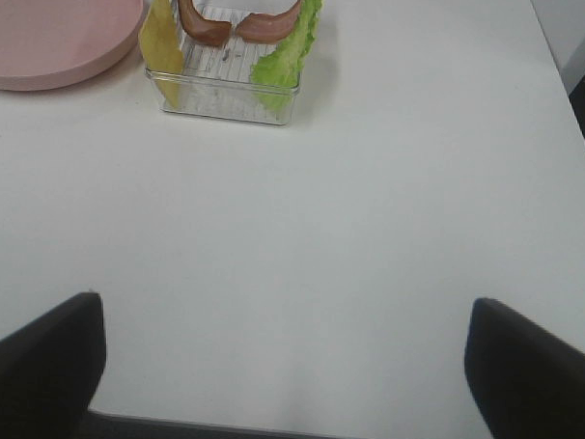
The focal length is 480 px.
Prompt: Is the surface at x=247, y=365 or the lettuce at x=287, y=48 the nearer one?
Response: surface at x=247, y=365

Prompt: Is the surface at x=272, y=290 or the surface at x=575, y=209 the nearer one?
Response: surface at x=272, y=290

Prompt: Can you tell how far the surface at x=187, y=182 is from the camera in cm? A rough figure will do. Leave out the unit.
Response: 40

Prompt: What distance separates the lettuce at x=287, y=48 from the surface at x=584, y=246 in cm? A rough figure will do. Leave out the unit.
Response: 30

